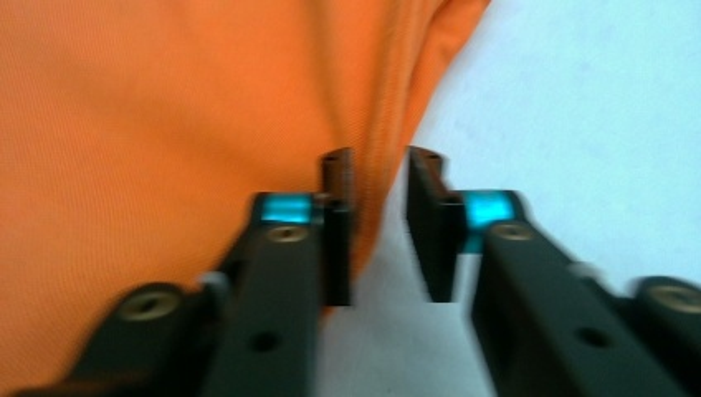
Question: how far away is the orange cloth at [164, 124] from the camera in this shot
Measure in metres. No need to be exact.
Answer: 0.13 m

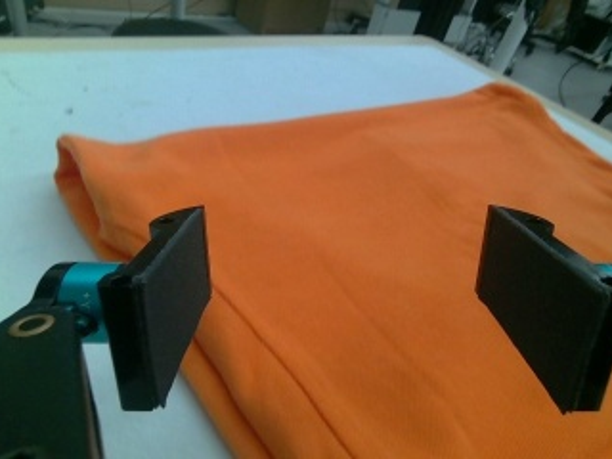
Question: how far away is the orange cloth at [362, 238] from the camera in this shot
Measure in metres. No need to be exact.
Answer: 0.23 m

